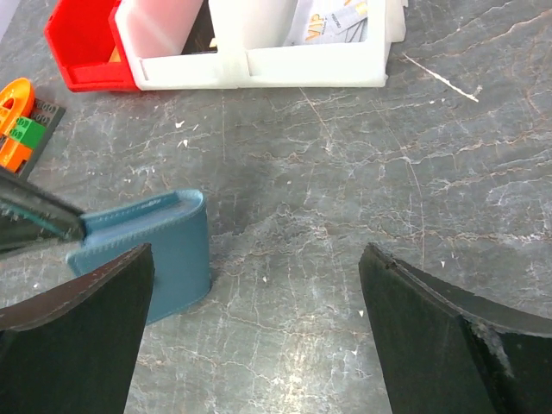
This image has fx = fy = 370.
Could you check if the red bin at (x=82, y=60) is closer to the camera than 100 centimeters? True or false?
true

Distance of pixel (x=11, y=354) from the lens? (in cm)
6.1 centimeters

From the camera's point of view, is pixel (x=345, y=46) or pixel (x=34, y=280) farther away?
pixel (x=34, y=280)

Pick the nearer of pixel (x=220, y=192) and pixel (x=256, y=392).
pixel (x=256, y=392)

